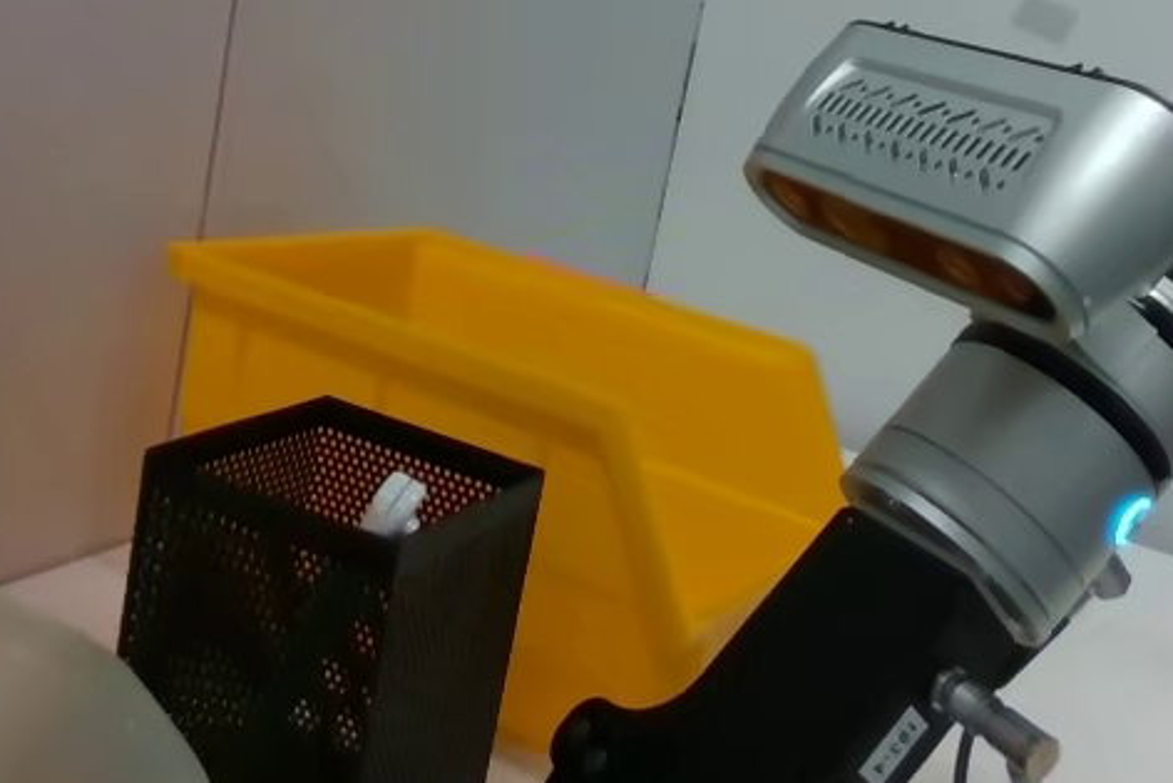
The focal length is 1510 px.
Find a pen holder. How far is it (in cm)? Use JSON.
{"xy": [324, 654], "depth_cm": 34.1}
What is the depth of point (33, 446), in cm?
50.7
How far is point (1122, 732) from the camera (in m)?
0.573
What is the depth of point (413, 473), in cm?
40.8
